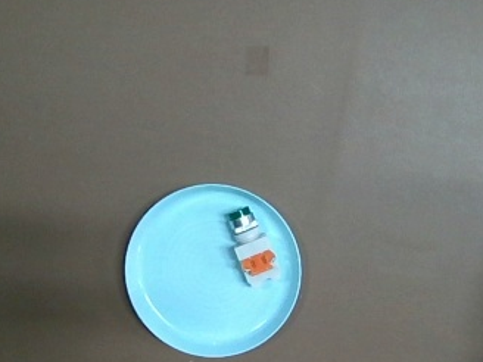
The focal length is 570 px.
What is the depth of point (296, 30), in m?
0.58
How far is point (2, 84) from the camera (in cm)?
59.4
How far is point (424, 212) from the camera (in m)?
0.60
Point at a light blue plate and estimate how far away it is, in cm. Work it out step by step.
Pixel: (193, 297)
Edge pixels: (125, 270), (301, 270)
Apparent size = 301 - 125 = 176 px
Actual size ≈ 18.4 cm
Distance = focal length * actual size / apparent size = 570 * 18.4 / 176 = 59.6 cm
